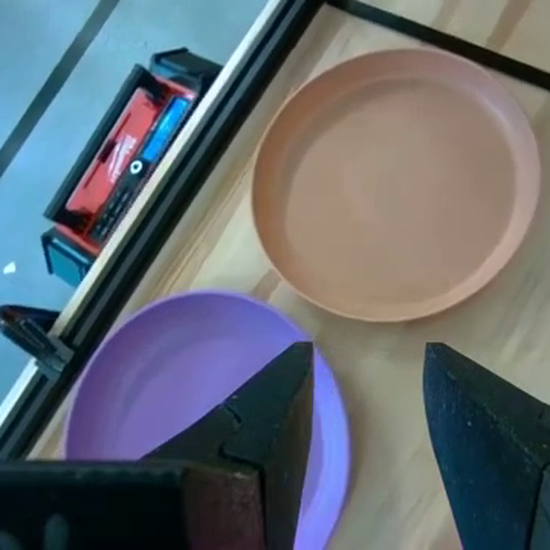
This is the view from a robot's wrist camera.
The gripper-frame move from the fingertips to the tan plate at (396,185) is 3 centimetres right, 0 centimetres up and 24 centimetres forward.
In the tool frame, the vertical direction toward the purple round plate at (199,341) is down.
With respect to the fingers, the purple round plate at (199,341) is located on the left.
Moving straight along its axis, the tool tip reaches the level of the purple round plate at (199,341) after 21 centimetres.
